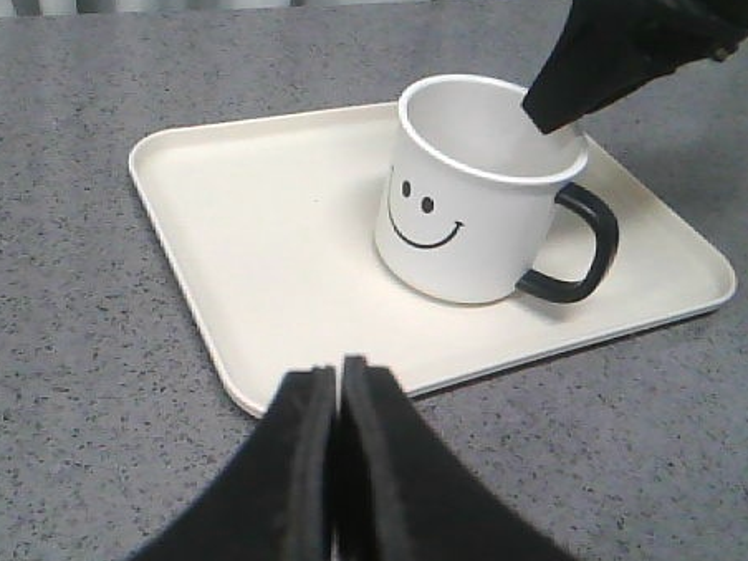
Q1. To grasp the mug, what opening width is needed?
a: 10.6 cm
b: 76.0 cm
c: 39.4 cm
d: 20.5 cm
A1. a

